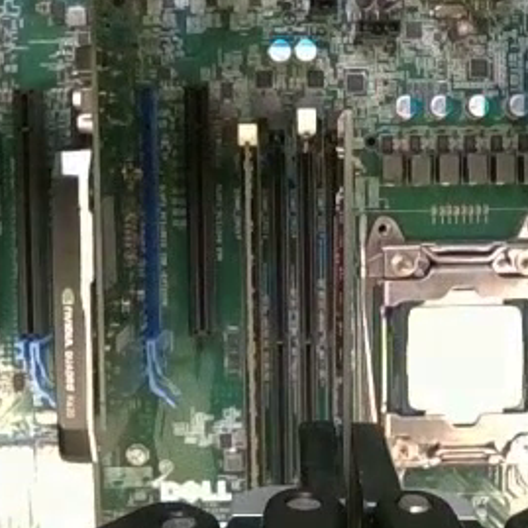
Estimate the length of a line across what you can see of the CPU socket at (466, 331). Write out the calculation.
Physical size ≈ 8.1 cm
Edge pixels: (466, 244), (466, 462)
Size in the image = 462 − 244 = 218 px
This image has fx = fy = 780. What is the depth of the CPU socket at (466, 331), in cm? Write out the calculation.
Depth = focal length × physical size / size in the image = 780 × 8.1 / 218 = 29.0 cm
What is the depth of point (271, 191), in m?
0.282
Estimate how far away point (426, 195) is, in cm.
28.6
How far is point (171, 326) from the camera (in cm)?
28.7
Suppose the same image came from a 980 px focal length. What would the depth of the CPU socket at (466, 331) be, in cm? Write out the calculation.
Depth = focal length × physical size / size in the image = 980 × 8.1 / 218 = 36.4 cm
